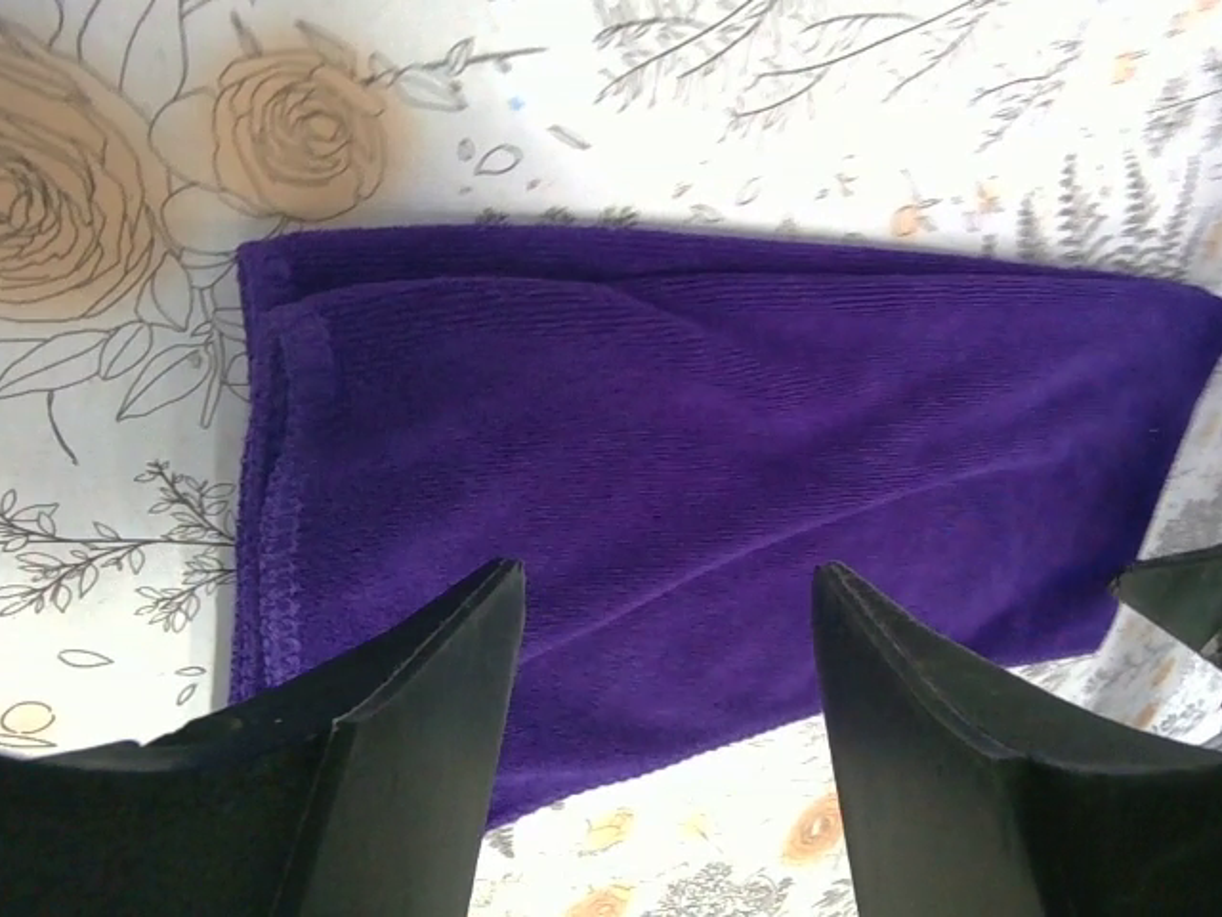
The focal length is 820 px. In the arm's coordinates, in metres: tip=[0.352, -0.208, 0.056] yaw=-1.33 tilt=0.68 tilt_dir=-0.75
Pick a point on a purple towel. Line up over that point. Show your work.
Purple towel: at (673, 415)
Where the gripper would land: (550, 467)
Error right in the image ≈ 0.033 m
Error up in the image ≈ 0.004 m
Image right, in the arm's axes = (cos(yaw), sin(yaw)) = (cos(-1.33), sin(-1.33)) = (0.238, -0.971)
Image up, in the arm's axes = (-sin(yaw), cos(yaw)) = (0.971, 0.238)
Move = error right × image right + error up × image up = 0.033 × (0.238, -0.971) + 0.004 × (0.971, 0.238) = (0.012, -0.031) m
Target = tip + move = (0.352, -0.208) + (0.012, -0.031) = (0.364, -0.239) m
Length of the move = √(0.012² + (-0.031)²) = 0.033 m
Lined up before the move (within 0.02 m)? 0.033 ≥ 0.02, so no
